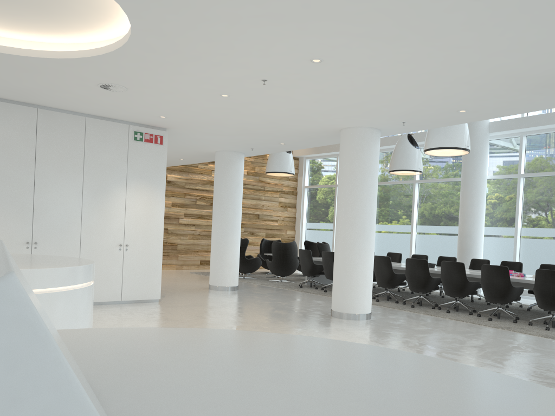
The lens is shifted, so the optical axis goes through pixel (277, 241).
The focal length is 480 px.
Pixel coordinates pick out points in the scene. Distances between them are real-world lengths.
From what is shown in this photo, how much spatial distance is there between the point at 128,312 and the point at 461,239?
9.23 metres

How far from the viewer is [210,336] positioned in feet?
5.05

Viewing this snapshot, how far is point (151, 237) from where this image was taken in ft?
27.7

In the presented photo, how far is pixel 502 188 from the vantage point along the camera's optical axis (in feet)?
42.9

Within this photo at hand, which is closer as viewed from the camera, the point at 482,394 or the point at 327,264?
the point at 482,394

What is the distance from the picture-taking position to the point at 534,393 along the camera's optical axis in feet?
3.65

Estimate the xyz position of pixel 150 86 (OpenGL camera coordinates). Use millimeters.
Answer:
(-1604, 1949, -6066)

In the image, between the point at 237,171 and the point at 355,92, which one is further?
the point at 237,171

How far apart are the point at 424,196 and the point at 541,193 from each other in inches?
135

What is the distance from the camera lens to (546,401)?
106cm

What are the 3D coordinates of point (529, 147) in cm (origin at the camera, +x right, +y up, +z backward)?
(659, 246, -1255)

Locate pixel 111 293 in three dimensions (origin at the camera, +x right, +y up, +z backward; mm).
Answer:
(-2788, -874, -8065)

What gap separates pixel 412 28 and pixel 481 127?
32.1 ft

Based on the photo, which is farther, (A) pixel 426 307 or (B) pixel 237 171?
(B) pixel 237 171

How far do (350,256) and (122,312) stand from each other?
12.1 ft

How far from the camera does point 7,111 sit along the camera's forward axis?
23.1 ft

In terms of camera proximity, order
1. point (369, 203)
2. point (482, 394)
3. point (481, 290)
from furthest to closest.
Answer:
1. point (481, 290)
2. point (369, 203)
3. point (482, 394)

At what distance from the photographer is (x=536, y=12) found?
3635mm

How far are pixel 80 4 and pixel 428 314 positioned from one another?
7.11 meters

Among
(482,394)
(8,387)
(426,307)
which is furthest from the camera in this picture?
(426,307)

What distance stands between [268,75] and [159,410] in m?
4.99

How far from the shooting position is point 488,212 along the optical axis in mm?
13349

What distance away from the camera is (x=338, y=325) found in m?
7.17
